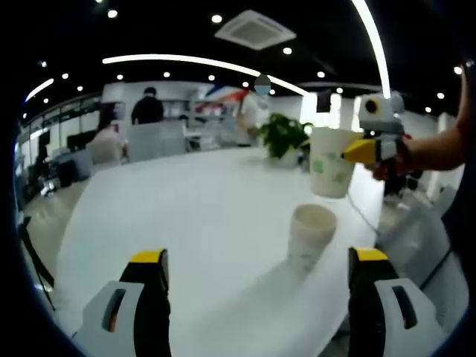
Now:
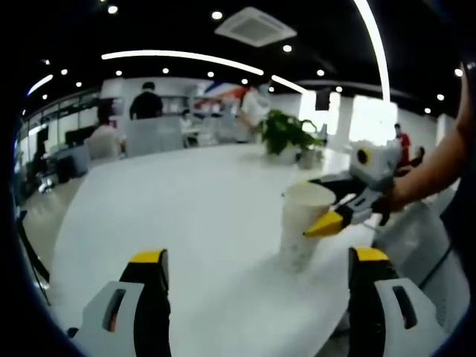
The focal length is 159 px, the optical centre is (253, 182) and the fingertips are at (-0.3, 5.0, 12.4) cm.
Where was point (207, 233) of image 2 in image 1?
[211, 237]
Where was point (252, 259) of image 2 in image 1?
[258, 266]
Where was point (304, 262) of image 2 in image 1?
[310, 267]
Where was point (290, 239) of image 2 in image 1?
[298, 247]
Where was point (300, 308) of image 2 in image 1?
[305, 312]
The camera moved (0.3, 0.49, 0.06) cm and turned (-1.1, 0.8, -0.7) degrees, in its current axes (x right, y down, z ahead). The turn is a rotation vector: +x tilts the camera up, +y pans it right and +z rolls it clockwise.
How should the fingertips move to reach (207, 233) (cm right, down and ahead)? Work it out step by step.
In image 1: (211, 237)
Lens distortion: small
With the camera's turn undone = (211, 237) rotated by (1.1, -0.8, 0.7) degrees = (208, 233)
Parallax in x = 208 - 207 = 1 px, too small to triangulate
Estimated depth ≈ 31.2 cm
Right of the camera ≈ -9.8 cm
Down from the camera ≈ 10.6 cm
From the fingertips = (right, down, depth) - fingertips = (-9.8, 10.6, 31.2) - (-0.3, 5.0, 12.4) = (-9.5, 5.6, 18.8) cm
Would closing now pinch that exact spot? no
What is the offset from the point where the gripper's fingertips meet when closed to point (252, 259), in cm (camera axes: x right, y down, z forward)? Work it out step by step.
In image 1: (258, 266)
Lens distortion: small
With the camera's turn undone = (258, 266) rotated by (1.1, -0.8, 0.7) degrees = (255, 262)
Parallax in x = 255 - 252 = 3 px, too small to triangulate
Estimated depth ≈ 25.8 cm
Right of the camera ≈ -0.2 cm
Down from the camera ≈ 13.7 cm
From the fingertips = (right, down, depth) - fingertips = (-0.2, 13.7, 25.8) - (-0.3, 5.0, 12.4) = (0.1, 8.7, 13.4) cm
Would closing now pinch that exact spot? no
